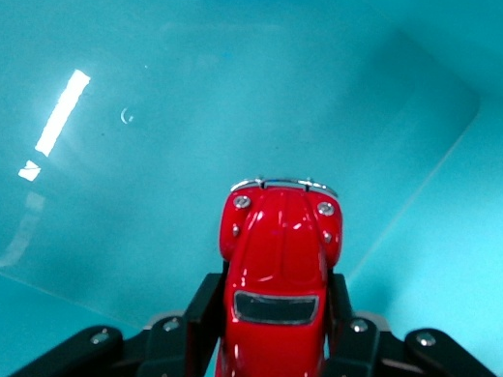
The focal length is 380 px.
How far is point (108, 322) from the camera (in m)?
0.219
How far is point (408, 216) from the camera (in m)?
0.230
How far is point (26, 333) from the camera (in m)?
0.185
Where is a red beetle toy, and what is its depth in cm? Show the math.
Pixel: (281, 235)
Edges: (226, 283), (326, 286)
Size in pixels = √((326 − 226)² + (286 − 283)²) = 100 px
Actual size ≈ 3.4 cm
Depth = focal length × actual size ÷ size in pixels = 380 × 3.4 ÷ 100 = 12.9 cm
